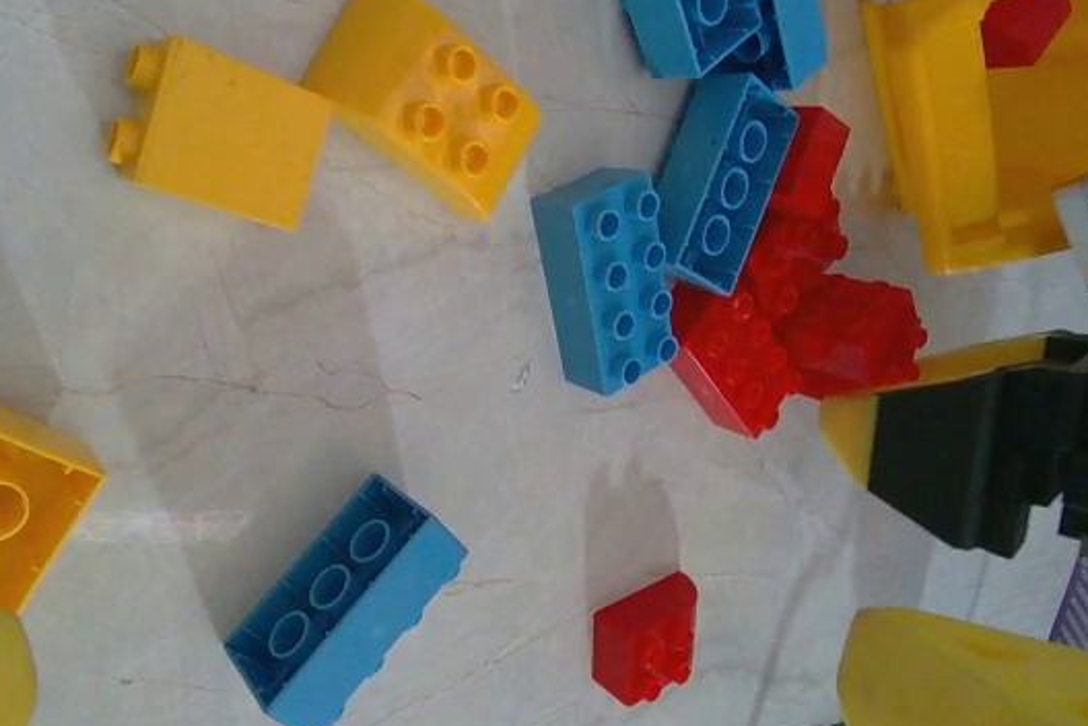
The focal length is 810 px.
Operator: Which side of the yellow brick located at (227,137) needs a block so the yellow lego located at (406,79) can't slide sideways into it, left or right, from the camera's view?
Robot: Right.
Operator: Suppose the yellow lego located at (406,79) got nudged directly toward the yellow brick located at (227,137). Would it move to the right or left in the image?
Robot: Left.
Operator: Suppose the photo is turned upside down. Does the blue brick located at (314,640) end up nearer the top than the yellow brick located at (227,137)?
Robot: Yes.
